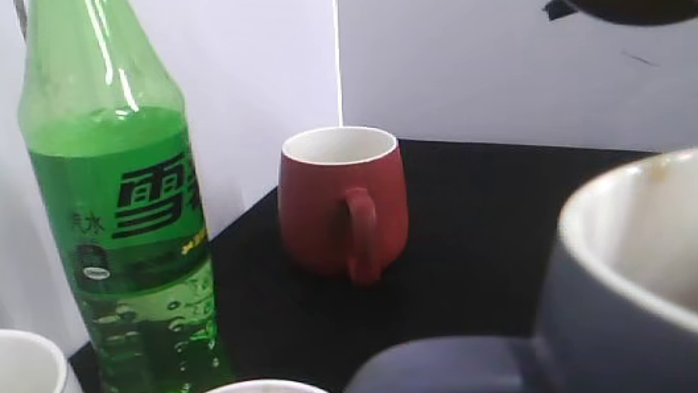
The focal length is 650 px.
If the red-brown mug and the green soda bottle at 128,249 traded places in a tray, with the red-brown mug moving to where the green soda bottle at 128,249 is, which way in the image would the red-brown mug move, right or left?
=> Left.
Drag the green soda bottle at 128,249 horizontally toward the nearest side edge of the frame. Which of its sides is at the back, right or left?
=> Right.
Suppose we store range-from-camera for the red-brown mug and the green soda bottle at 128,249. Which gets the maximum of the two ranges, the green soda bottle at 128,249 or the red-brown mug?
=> The red-brown mug.
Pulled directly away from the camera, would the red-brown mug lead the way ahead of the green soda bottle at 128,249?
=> Yes.
